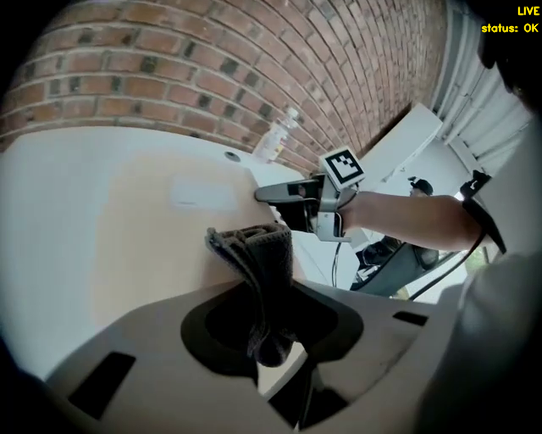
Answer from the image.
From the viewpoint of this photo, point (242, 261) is 2.9 inches away.
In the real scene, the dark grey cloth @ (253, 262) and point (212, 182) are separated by 6.3 inches, point to point.
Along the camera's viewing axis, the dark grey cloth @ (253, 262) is 2.9 inches out.
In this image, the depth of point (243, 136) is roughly 16.8 inches.
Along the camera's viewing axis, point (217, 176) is 7.9 inches out.
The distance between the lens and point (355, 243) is 39.3 inches.
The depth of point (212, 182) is 7.3 inches.
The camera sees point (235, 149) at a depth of 17.0 inches.
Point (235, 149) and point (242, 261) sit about 18.3 inches from each other.
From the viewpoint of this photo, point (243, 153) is 17.7 inches away.
